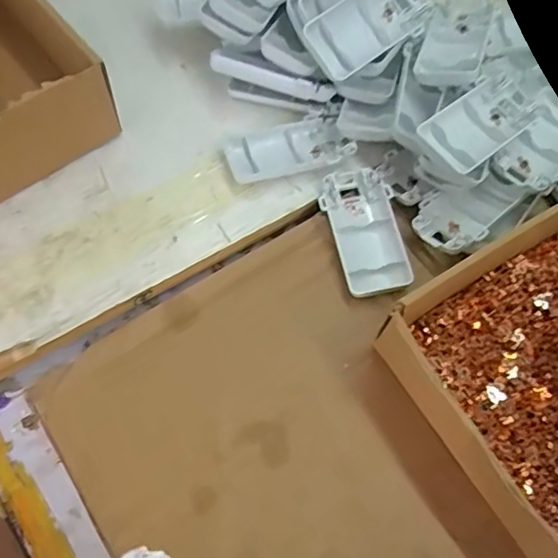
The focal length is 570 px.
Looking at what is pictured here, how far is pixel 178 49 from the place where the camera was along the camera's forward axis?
1.509 ft

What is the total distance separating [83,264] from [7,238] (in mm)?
54

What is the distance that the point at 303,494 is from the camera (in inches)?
13.51

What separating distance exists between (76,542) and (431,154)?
1.074 ft

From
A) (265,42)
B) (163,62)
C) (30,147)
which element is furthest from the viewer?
(163,62)

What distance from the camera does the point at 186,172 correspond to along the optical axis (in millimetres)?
420

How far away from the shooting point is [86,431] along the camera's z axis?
35.8cm

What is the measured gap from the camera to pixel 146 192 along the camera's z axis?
41.1 cm

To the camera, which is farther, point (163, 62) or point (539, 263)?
point (163, 62)

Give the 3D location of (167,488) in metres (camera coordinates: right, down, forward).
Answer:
(-0.068, 0.127, 0.346)

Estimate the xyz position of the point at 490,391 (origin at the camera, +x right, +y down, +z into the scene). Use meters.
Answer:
(0.129, 0.069, 0.346)

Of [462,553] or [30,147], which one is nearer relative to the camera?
[462,553]

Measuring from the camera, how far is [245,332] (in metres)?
0.387

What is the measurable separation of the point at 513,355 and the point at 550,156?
0.479 ft

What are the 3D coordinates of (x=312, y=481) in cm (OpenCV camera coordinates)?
(2.0, 12.3, 34.6)

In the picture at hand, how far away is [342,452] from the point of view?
351mm

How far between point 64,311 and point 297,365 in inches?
6.08

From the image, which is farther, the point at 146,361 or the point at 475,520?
the point at 146,361

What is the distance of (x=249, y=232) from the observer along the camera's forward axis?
407 millimetres

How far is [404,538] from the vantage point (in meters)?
0.334

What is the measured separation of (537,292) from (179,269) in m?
0.241

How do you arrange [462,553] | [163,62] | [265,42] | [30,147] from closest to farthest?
[462,553] < [30,147] < [265,42] < [163,62]

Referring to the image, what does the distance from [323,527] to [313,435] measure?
0.176 ft
